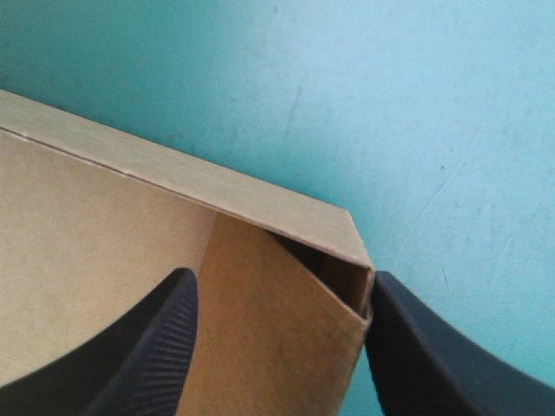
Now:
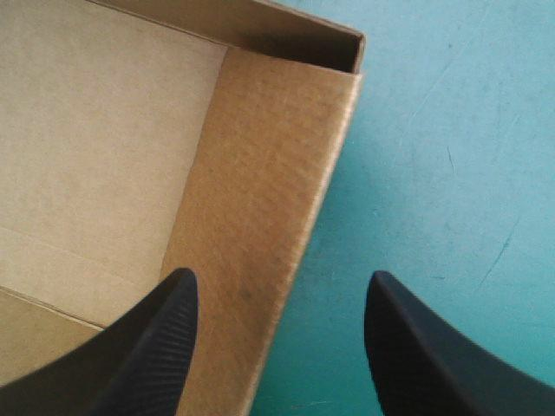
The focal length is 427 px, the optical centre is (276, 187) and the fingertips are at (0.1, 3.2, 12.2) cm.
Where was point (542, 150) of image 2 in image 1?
[535, 272]
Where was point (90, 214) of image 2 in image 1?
[75, 339]
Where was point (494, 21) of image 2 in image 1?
[485, 144]
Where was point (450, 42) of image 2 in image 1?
[442, 163]
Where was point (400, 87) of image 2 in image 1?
[393, 207]
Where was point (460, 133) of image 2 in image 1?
[455, 254]
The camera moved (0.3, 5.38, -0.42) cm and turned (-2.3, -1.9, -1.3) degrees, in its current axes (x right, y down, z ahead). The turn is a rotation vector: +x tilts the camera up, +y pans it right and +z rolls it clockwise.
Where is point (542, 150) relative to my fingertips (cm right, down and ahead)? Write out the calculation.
In image 1: (535, 272)
Lens distortion: small
Corrected for the turn = (535, 272) rotated by (2.3, 1.9, 1.3) degrees = (551, 262)
Disparity in y = 262 - 150 = 112 px
Pixels from centre = 262 - 187 = 75 px
Depth = (focal length * move down - pixels from centre * move ahead) / disparity = (427 * 5.38 - 75 * (-0.42)) / 112 = (2297.26 - (-31.5)) / 112 = 2328.76 / 112 = 20.8 cm
Right of the camera ~ 12.8 cm
Down from the camera ~ -1.8 cm
From the fingertips = (right, down, depth) - fingertips = (12.8, -1.8, 20.8) - (0.1, 3.2, 12.2) = (12.7, -5.0, 8.6) cm
Between the fingers? no
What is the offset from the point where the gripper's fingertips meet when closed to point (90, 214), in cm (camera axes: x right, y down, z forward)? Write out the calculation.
In image 1: (75, 339)
Lens distortion: small
Corrected for the turn = (75, 339) rotated by (2.3, 1.9, 1.3) degrees = (91, 314)
Disparity in y = 314 - 214 = 100 px
Pixels from centre = 314 - 187 = 127 px
Depth = (focal length * move down - pixels from centre * move ahead) / disparity = (427 * 5.38 - 127 * (-0.42)) / 100 = (2297.26 - (-53.34)) / 100 = 2350.6 / 100 = 23.5 cm
Right of the camera = (x - centre x) * depth / focal length = (90 - 276) * 23.5 / 427 = -10.2 cm
Down from the camera = (y - centre y) * depth / focal length = (214 - 187) * 23.5 / 427 = 1.5 cm
From the fingertips = (right, down, depth) - fingertips = (-10.2, 1.5, 23.5) - (0.1, 3.2, 12.2) = (-10.3, -1.7, 11.3) cm
Between the fingers? no
